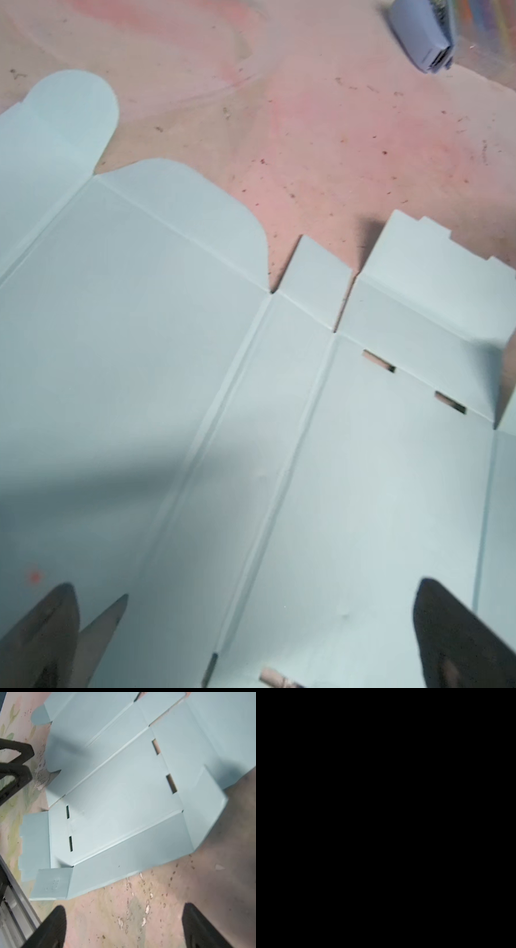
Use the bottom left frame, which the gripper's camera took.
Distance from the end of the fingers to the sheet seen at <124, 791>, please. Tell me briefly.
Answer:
That's about 12.7 cm.
